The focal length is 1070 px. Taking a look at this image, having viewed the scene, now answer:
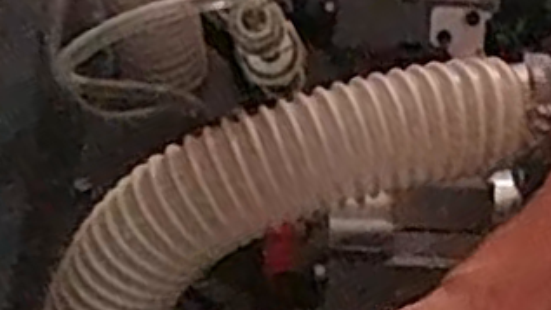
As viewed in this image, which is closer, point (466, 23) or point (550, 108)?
point (550, 108)

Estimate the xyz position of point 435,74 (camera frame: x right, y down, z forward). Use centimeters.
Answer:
(7.1, -3.6, 46.9)

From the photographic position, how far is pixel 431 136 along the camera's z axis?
45.9 cm

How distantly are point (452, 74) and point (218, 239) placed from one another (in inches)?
5.09

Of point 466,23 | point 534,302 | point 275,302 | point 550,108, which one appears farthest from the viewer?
point 466,23

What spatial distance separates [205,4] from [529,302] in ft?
0.60

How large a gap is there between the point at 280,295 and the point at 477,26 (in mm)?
201

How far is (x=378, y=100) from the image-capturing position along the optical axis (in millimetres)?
465

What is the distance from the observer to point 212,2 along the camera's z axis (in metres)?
0.46

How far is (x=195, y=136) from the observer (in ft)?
1.55

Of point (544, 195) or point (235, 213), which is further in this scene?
point (235, 213)

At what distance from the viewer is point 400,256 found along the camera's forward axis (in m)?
0.54

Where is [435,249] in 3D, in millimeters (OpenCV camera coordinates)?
(82, 49, 544)

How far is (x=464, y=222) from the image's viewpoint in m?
0.55

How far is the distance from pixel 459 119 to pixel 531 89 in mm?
38

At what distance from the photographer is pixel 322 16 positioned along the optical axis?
0.64 metres

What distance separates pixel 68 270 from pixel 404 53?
24.2 centimetres

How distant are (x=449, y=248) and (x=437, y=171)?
9.1 centimetres

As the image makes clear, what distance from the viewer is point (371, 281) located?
0.54m

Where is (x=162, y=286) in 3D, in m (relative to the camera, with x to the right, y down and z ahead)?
(-0.049, 0.058, 0.473)

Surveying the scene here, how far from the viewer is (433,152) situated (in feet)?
1.51

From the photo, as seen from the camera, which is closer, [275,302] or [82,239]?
[82,239]

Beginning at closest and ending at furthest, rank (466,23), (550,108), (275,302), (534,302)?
(534,302) → (550,108) → (275,302) → (466,23)
